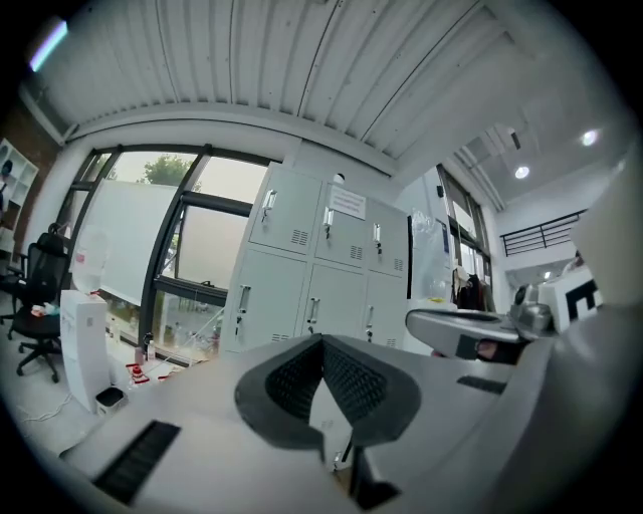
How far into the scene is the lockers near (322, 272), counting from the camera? About 68.3 centimetres.
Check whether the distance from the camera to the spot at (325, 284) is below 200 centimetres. Yes.
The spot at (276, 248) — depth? About 63.7 centimetres.
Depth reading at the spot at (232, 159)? About 143.8 centimetres.
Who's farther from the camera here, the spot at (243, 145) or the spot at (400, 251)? The spot at (243, 145).
